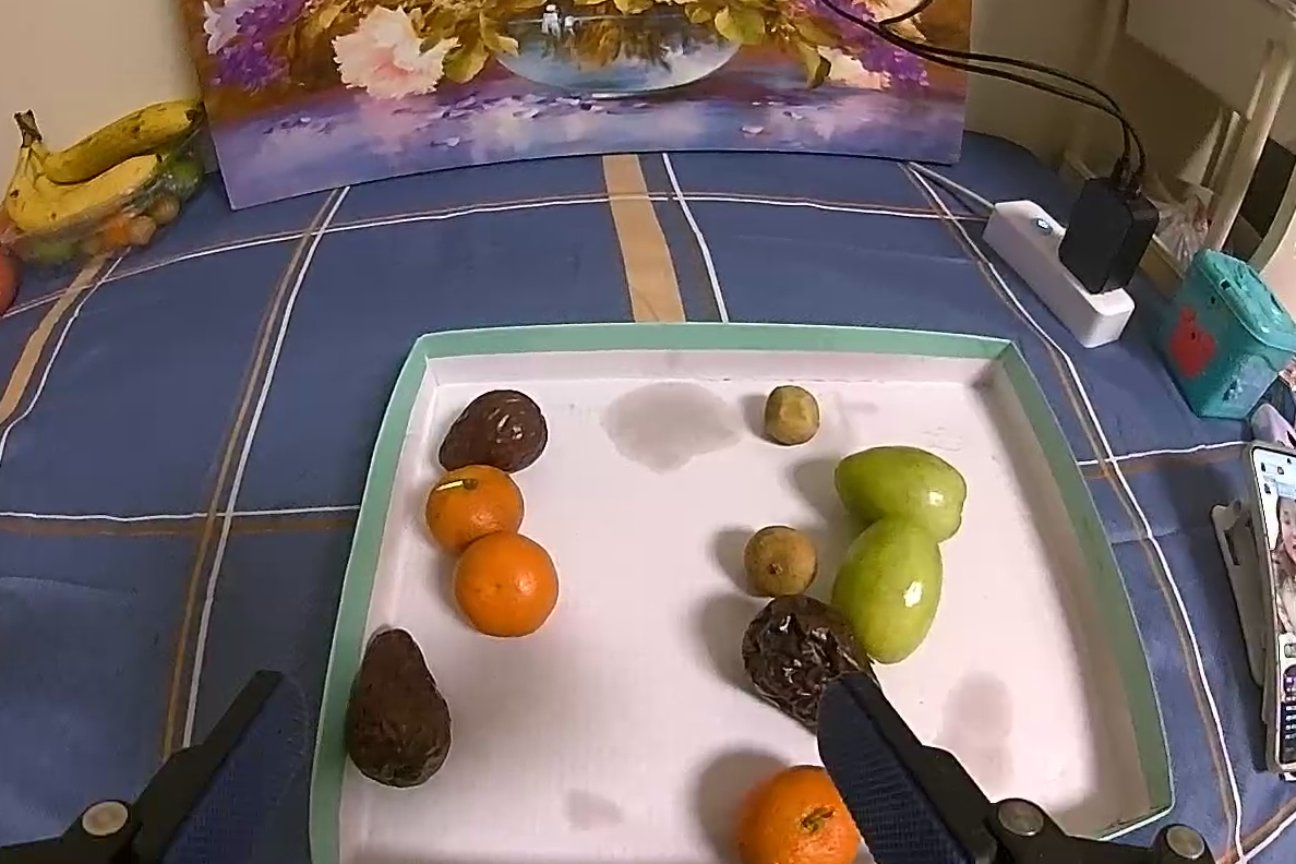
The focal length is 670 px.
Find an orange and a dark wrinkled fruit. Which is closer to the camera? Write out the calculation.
Orange: pixel (507, 583), depth ~ 21.6 cm
Dark wrinkled fruit: pixel (398, 716), depth ~ 19.1 cm
Compare the depths: 19.1 < 21.6
Closer: dark wrinkled fruit
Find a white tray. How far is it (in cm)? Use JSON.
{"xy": [611, 741], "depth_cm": 20.9}
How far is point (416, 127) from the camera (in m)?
0.417
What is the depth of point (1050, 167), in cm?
46.2
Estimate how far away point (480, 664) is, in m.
0.228
